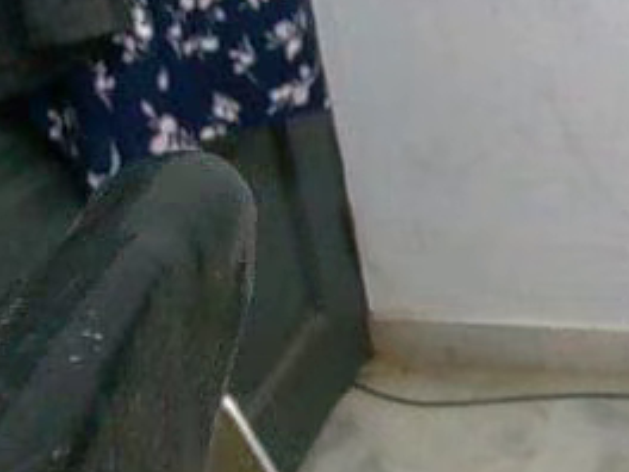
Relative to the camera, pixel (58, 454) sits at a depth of 2.5 inches.
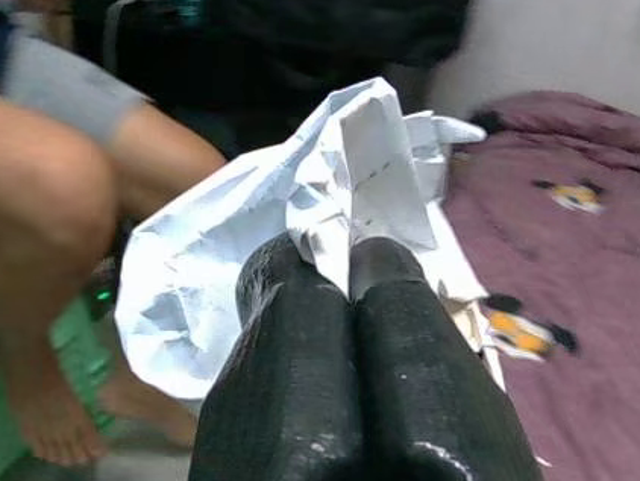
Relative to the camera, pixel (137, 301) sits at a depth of 4.3 inches.
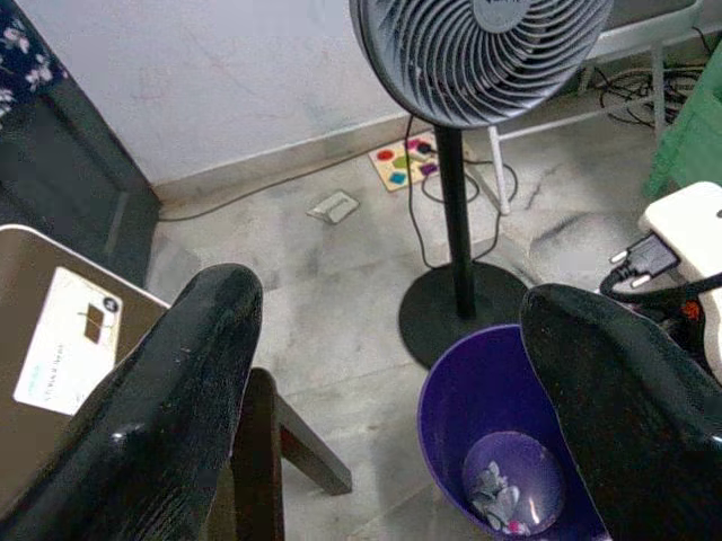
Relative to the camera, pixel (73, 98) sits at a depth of 43.9 inches.
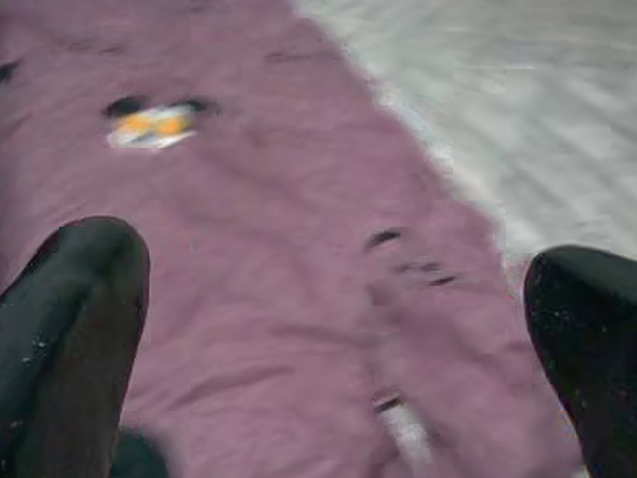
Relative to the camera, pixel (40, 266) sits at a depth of 3.2 inches.
